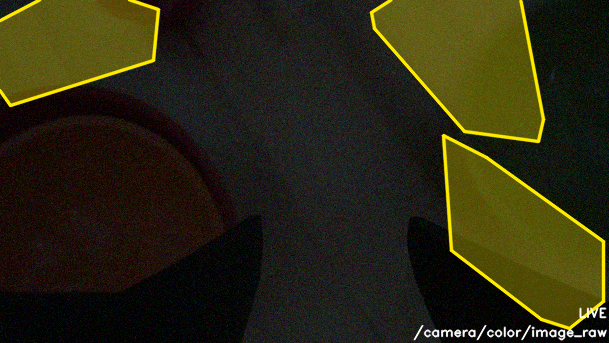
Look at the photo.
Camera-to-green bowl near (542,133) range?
approximately 10.4 inches
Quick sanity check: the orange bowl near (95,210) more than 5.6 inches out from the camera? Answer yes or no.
yes
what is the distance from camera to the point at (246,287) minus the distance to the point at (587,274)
approximately -7.0 inches
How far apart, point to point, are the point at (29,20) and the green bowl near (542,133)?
approximately 21.5 inches
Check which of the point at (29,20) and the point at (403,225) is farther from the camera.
the point at (29,20)
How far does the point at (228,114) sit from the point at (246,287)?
approximately 10.0 inches
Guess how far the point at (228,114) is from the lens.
approximately 12.4 inches
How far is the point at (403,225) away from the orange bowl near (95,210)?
approximately 10.5 inches
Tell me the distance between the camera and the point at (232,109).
approximately 12.4 inches
